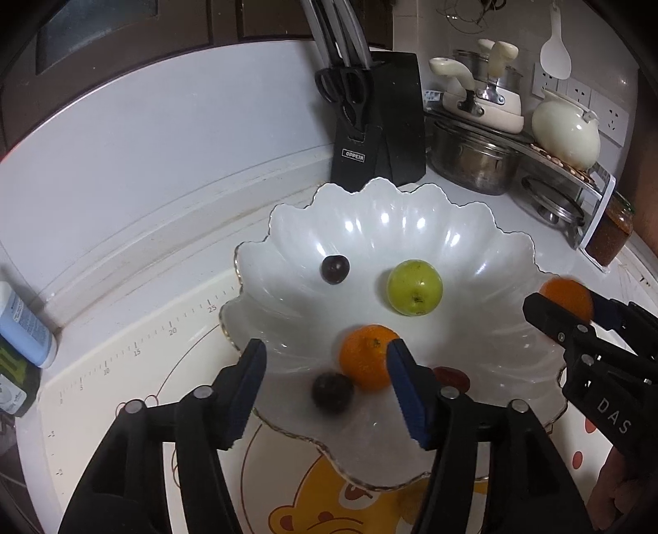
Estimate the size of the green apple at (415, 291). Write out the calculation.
True size ≈ 4.6 cm
Edge pixels: (415, 259), (415, 315)
Size in pixels = 315 − 259 = 56 px
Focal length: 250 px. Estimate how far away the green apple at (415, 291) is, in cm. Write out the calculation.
Depth = focal length × true size / size in pixels = 250 × 4.6 / 56 = 20.5 cm
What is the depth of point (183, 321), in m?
0.227
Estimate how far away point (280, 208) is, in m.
0.228
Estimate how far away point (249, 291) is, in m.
0.181
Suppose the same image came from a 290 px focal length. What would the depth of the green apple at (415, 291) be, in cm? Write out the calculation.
Depth = focal length × true size / size in pixels = 290 × 4.6 / 56 = 23.8 cm
